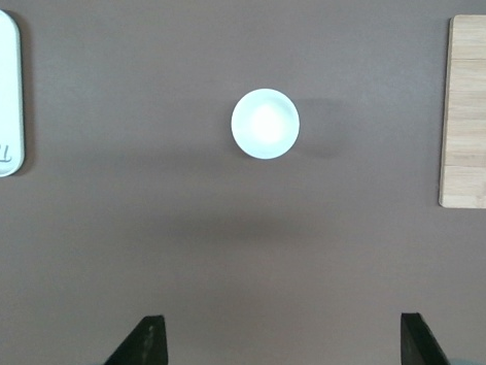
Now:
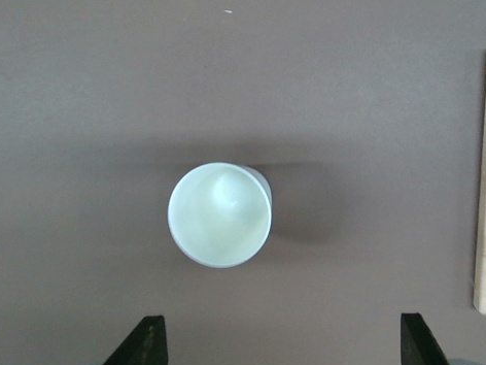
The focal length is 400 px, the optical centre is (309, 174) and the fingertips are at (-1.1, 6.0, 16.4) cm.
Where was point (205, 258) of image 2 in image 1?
[252, 153]
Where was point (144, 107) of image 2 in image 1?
[207, 59]
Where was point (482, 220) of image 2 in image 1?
[444, 139]
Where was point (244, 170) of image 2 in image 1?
[282, 94]
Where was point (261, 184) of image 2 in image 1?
[292, 105]
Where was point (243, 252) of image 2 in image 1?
[278, 149]
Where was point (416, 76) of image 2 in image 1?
[399, 37]
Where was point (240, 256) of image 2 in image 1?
[275, 152]
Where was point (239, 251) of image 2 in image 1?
[274, 149]
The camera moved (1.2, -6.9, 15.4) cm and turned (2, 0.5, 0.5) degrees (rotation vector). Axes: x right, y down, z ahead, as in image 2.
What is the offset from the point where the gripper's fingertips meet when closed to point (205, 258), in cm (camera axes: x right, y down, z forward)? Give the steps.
Match in image 1: (252, 153)
Lens distortion: small
Without the rotation = (252, 153) rotated by (-2, -0.5, -0.5) degrees = (248, 167)
Parallax in y = 167 - 258 = -91 px
Pixels from centre = 167 - 174 = -7 px
Depth = (focal length * move down - pixels from centre * move ahead) / parallax = (400 * (-6.9) - (-7) * 15.4) / (-91) = (-2760 - (-107.8)) / (-91) = -2652.2 / (-91) = 29.1 cm
Right of the camera = (x - centre x) * depth / focal length = (205 - 309) * 29.1 / 400 = -7.6 cm
Down from the camera = (y - centre y) * depth / focal length = (258 - 174) * 29.1 / 400 = 6.1 cm
Offset = (right, down, depth) - fingertips = (-7.6, 6.1, 29.1) - (-1.1, 6.0, 16.4) = (-6.5, 0.1, 12.7) cm
Would the fingertips close on that exact spot? no
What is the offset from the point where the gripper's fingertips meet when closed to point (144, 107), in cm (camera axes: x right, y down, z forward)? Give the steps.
Match in image 1: (207, 59)
Lens distortion: small
Without the rotation = (207, 59) rotated by (-2, -0.5, -0.5) degrees = (203, 75)
Parallax in x = 203 - 144 = 59 px
Pixels from centre = 203 - 309 = -106 px
Depth = (focal length * move right - pixels from centre * move ahead) / parallax = (400 * 1.2 - (-106) * 15.4) / 59 = (480 - (-1632.4)) / 59 = 2112.4 / 59 = 35.8 cm
Right of the camera = (x - centre x) * depth / focal length = (144 - 309) * 35.8 / 400 = -14.8 cm
Down from the camera = (y - centre y) * depth / focal length = (107 - 174) * 35.8 / 400 = -6.0 cm
Offset = (right, down, depth) - fingertips = (-14.8, -6.0, 35.8) - (-1.1, 6.0, 16.4) = (-13.7, -12.0, 19.4) cm
Would the fingertips close on that exact spot? no
